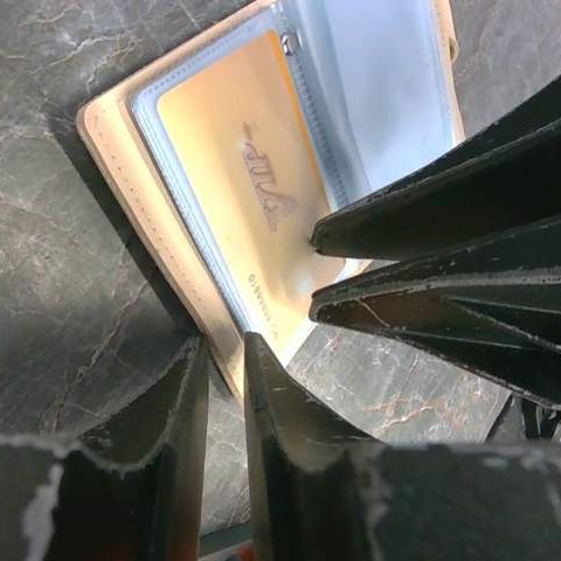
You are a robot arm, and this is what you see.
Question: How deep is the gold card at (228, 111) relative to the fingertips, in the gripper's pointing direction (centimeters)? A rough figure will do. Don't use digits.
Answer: Four centimetres

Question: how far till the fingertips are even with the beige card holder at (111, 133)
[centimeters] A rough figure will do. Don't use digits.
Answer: Two centimetres

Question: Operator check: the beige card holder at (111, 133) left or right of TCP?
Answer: Left

